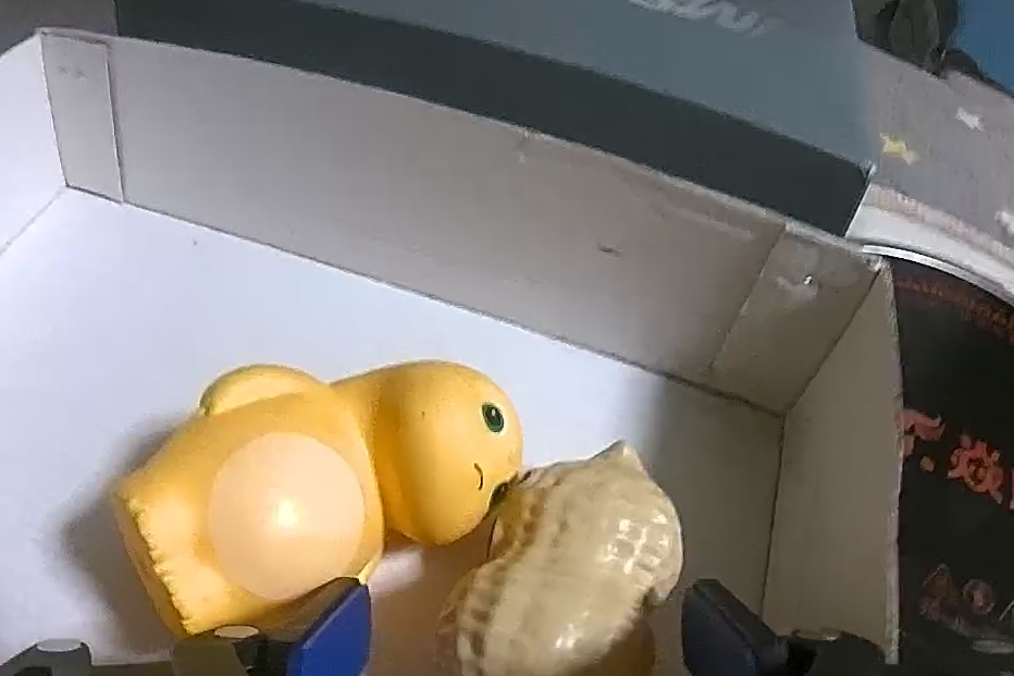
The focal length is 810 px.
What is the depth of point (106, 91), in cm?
22.1
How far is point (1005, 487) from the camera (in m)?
0.247
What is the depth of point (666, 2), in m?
0.279
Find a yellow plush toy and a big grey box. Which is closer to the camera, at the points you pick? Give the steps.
Yellow plush toy: pixel (280, 492), depth ≈ 14.8 cm
Big grey box: pixel (684, 54), depth ≈ 24.7 cm
Comparison: 14.8 < 24.7
Answer: yellow plush toy
